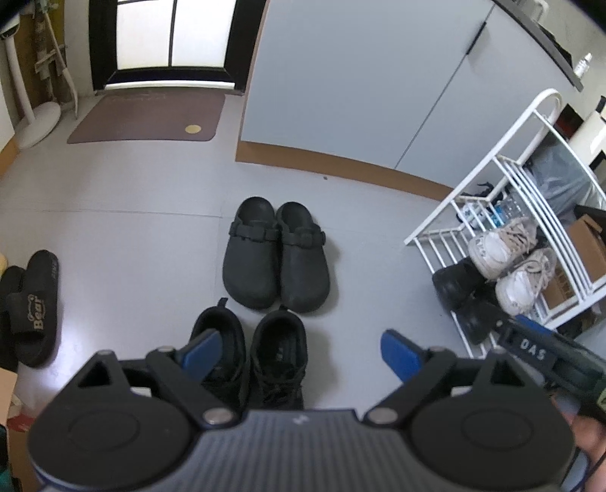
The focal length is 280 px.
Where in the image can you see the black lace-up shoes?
(278, 365)

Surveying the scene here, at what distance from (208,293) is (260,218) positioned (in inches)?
8.87

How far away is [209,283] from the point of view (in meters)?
0.592

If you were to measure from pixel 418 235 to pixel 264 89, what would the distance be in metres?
0.599

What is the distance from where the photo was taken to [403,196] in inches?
37.36

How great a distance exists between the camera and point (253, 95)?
60.0 centimetres

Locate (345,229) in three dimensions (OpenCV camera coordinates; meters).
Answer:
(0.128, -0.108, 0.782)

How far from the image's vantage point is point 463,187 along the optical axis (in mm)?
612

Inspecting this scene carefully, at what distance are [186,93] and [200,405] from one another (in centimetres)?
126.6

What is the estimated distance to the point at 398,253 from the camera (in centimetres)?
79.0

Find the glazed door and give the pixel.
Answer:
(170,38)

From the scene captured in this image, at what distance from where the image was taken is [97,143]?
2.337 ft

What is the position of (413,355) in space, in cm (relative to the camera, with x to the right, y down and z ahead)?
(4.7, 3.7, 10.6)

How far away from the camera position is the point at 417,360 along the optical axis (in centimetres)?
10.1

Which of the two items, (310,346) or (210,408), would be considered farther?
(310,346)

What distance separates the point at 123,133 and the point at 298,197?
0.678 m

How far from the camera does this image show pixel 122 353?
0.462m

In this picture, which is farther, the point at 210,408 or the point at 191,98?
the point at 191,98

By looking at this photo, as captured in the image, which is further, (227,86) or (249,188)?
(227,86)
